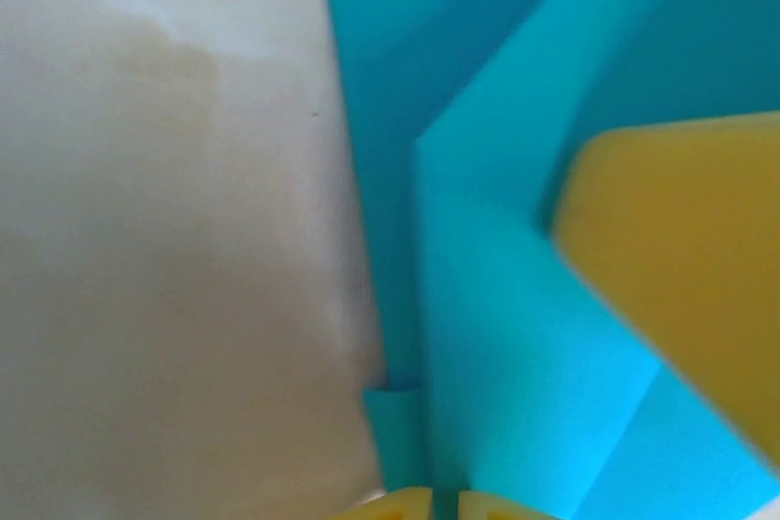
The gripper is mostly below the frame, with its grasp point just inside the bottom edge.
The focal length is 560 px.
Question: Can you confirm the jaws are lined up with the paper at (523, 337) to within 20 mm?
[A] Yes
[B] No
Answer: B

